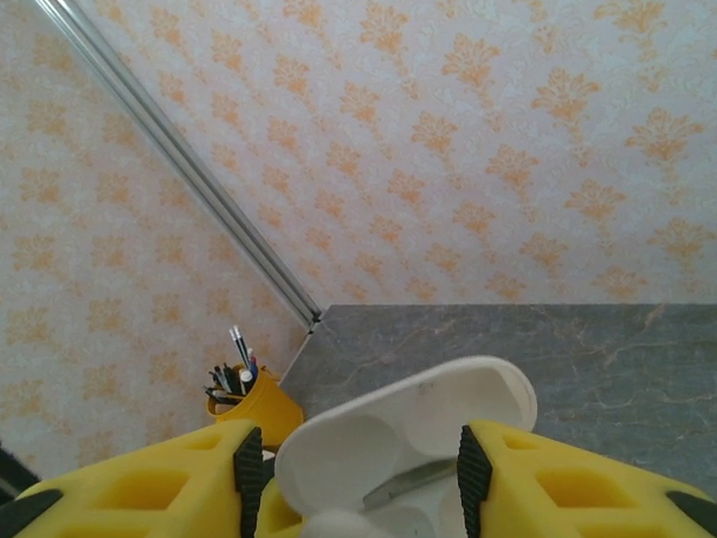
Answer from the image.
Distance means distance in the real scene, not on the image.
Input: How distant is pixel 626,92 from pixel 515,123? No need to be exact. Tell me briefly.
Output: 10 centimetres
Input: How distant is pixel 252,374 from pixel 411,198? No need to be exact. Tell me briefly.
Output: 32 centimetres
Input: How distant is pixel 251,83 from pixel 2,355? No need to be exact. Tell me briefly.
Output: 47 centimetres
Input: Guess how far pixel 418,260 is from the lens. No need to be exact. Answer in a sentence.
Output: I'd say 70 centimetres.
Input: Which is farther away in this picture, pixel 515,123 or pixel 252,374? Answer in a sentence.
Output: Pixel 252,374 is deeper.
